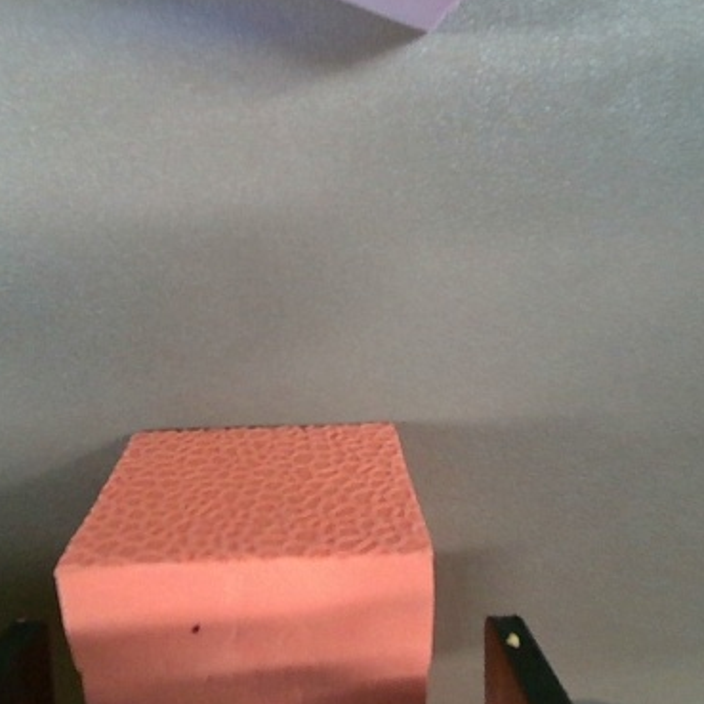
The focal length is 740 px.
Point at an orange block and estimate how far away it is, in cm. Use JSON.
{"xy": [248, 643], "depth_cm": 11.6}
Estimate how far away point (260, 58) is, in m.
0.148
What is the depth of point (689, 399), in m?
0.169
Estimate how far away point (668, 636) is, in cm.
18.7
